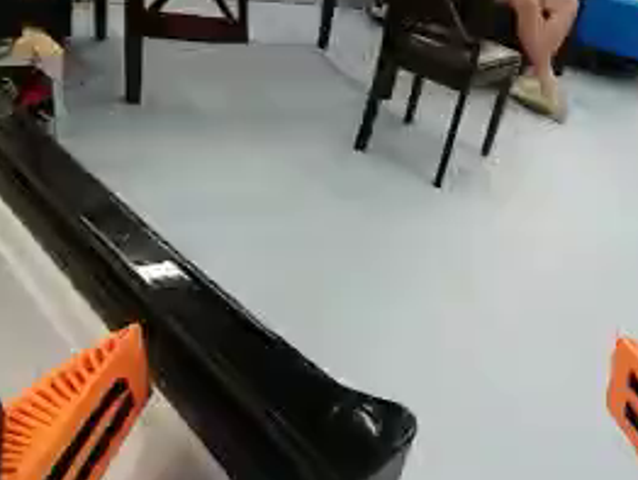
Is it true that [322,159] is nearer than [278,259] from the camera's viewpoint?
No

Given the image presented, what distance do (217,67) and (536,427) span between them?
7.019 feet

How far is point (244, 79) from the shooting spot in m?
2.652

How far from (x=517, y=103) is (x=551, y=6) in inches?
21.23

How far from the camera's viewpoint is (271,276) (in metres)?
1.512

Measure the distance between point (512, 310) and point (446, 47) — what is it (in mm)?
954

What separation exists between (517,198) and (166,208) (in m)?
1.235

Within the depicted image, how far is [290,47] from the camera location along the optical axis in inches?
124.93

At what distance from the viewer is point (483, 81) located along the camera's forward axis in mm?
1983

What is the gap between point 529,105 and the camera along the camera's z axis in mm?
3023

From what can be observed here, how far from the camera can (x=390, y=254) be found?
1.672 metres

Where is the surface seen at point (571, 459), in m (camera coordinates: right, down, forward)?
(0.518, 0.452, 1.156)

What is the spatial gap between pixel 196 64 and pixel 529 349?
199.4cm

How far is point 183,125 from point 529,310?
4.474 ft

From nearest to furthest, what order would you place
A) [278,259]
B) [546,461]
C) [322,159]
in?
[546,461] < [278,259] < [322,159]

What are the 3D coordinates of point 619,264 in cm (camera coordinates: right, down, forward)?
(99.2, 8.4, 181.8)

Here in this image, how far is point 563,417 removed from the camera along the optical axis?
4.089 ft

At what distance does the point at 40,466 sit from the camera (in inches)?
5.19

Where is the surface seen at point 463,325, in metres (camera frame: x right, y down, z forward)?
(0.371, 0.219, 1.454)

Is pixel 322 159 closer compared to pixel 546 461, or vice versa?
pixel 546 461

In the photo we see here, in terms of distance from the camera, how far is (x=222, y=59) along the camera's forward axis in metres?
2.821

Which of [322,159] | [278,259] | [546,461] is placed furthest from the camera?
[322,159]
